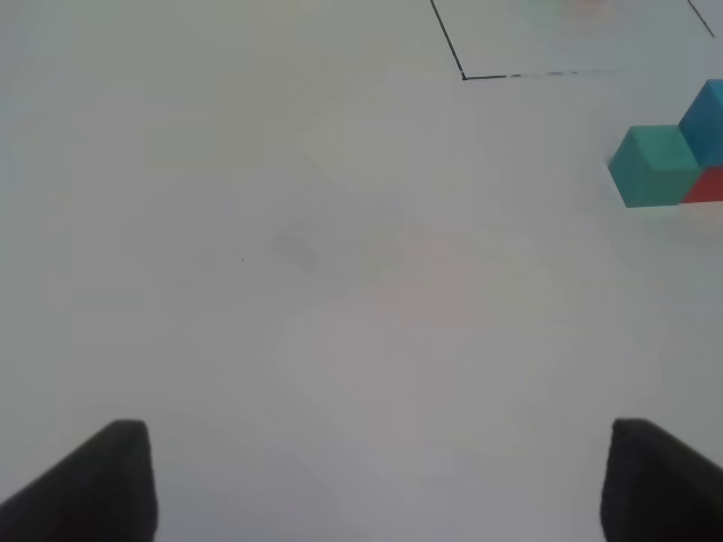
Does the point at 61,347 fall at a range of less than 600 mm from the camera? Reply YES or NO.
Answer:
YES
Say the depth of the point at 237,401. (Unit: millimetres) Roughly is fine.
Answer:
366
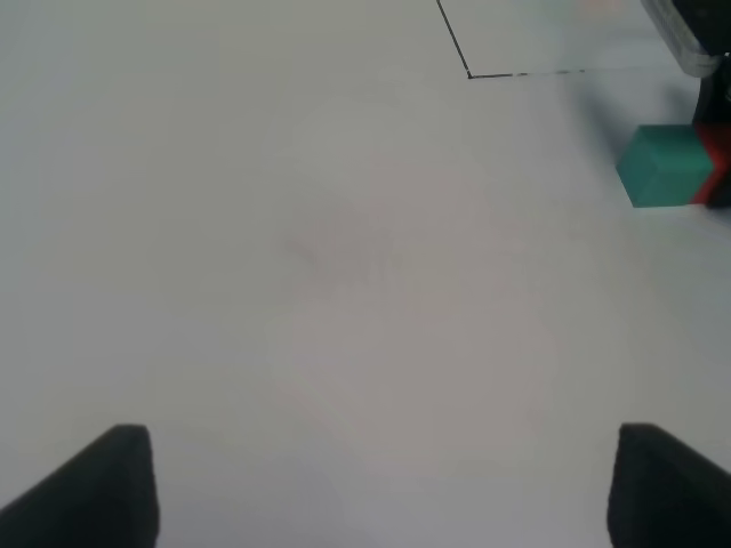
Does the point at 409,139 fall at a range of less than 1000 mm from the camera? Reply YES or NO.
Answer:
YES
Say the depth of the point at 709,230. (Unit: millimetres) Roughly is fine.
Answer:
474
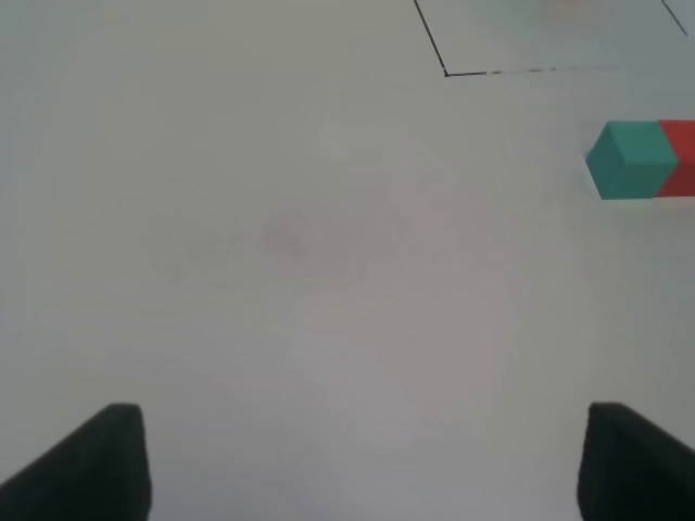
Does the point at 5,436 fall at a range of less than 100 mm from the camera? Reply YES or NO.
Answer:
NO
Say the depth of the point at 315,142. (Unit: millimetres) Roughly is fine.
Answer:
484
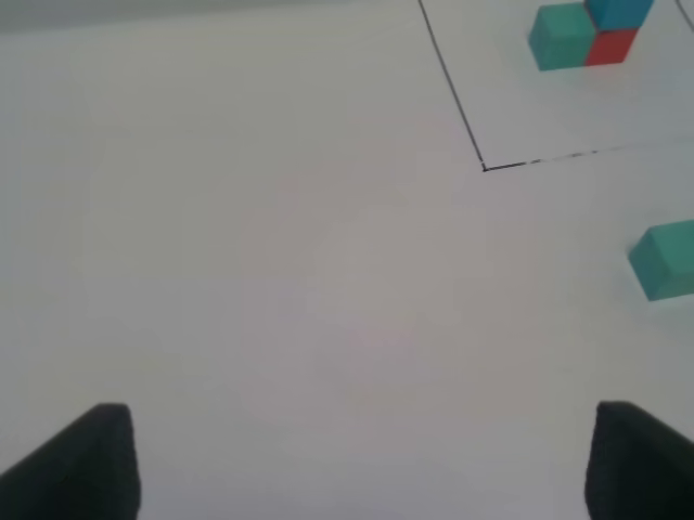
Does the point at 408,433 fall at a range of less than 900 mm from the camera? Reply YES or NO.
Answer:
YES
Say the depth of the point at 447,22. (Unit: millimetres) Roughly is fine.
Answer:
642
